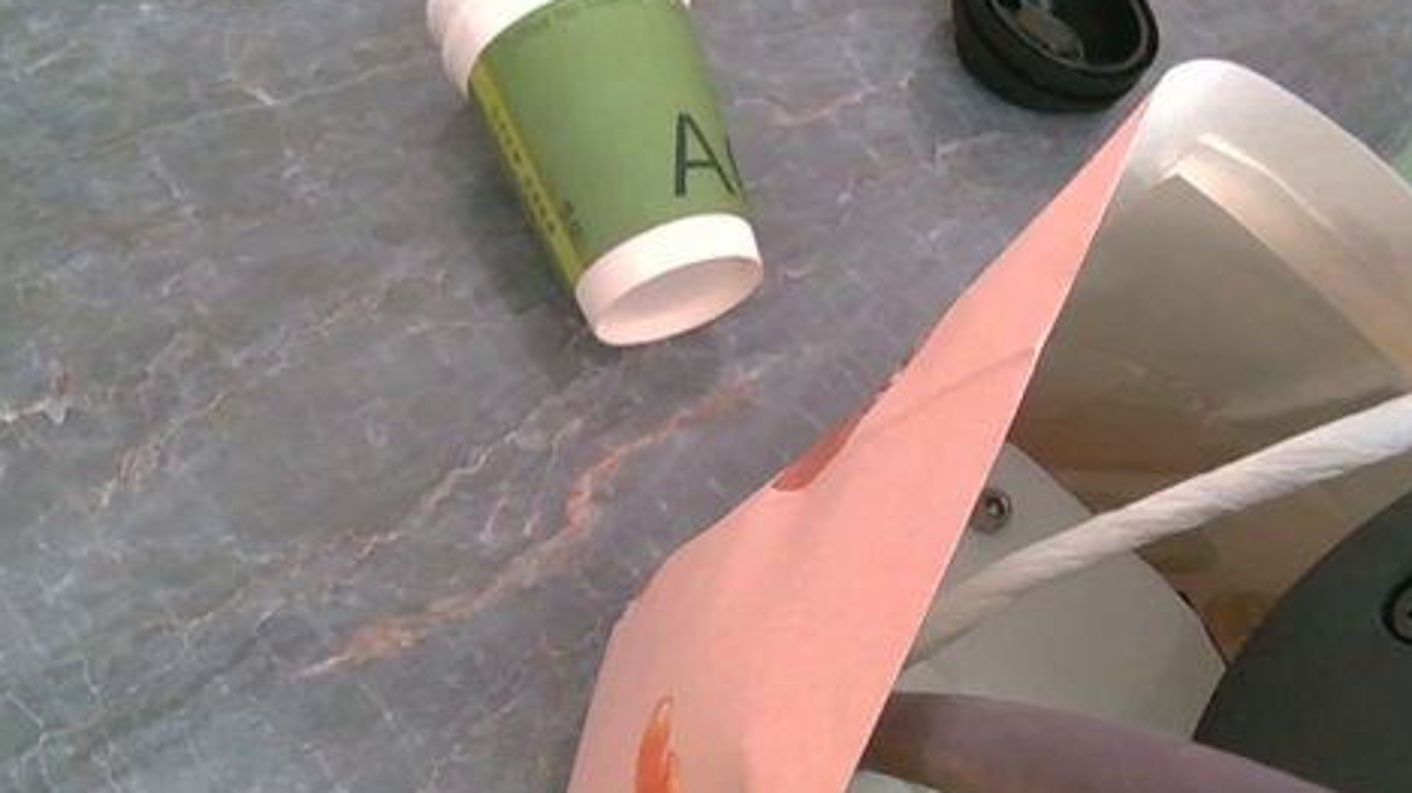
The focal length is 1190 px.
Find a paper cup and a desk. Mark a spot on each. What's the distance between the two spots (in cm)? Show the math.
Paper cup: pixel (598, 116), depth ≈ 37.0 cm
Desk: pixel (161, 432), depth ≈ 36.9 cm
Gap in the image plane ≈ 16.9 cm
Depth gap = 37.0 − 36.9 = 0.1 cm
Distance = √(gap in the image plane² + depth gap²) = √(16.9² + 0.1²) = 16.9 cm
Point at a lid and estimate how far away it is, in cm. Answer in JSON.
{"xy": [1057, 13], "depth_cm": 51.8}
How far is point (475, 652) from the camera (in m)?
0.36
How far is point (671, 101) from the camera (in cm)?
37.5
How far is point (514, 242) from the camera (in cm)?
42.5
